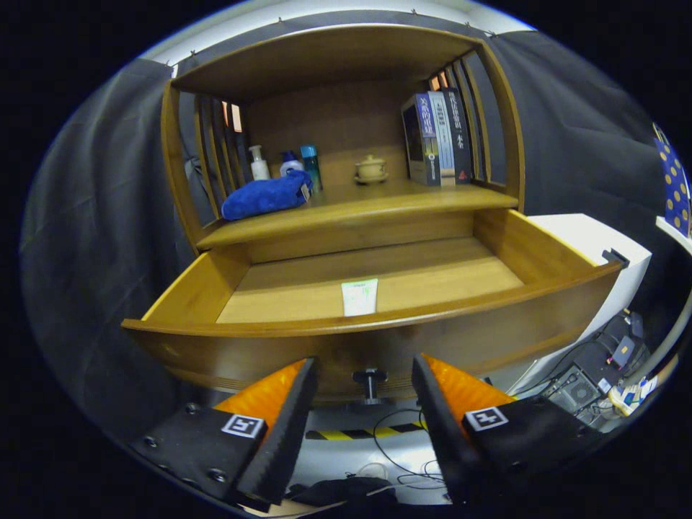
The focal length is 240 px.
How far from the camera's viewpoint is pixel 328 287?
380 mm

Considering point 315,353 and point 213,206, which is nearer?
point 315,353

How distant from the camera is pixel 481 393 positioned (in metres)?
0.079

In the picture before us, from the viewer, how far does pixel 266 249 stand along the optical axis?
492 mm

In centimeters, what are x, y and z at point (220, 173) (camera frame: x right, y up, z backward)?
(-27.5, 21.6, -42.8)

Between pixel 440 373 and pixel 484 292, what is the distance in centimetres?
23.6

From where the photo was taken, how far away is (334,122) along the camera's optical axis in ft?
1.806

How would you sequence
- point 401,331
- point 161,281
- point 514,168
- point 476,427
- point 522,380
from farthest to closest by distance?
1. point 161,281
2. point 522,380
3. point 514,168
4. point 401,331
5. point 476,427

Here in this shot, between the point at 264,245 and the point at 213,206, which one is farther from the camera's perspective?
the point at 264,245

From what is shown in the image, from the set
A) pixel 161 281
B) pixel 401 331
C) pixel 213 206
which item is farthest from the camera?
pixel 161 281

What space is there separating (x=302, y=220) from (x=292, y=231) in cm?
2.6

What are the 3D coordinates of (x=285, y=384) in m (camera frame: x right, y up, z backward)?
(-0.034, -0.076, -0.107)

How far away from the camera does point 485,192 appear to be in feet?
1.182

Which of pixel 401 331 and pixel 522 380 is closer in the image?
pixel 401 331

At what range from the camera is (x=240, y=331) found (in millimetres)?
145

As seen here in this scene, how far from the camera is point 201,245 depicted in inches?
13.88

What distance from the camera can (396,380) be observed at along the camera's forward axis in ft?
0.539

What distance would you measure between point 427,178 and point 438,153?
6.8 centimetres

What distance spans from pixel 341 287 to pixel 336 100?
57.8cm

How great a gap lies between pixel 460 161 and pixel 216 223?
1.709ft

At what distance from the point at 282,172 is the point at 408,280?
1.516 ft

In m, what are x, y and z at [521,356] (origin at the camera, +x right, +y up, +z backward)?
(0.162, -0.102, -0.156)

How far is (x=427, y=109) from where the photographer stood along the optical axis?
1.188 feet
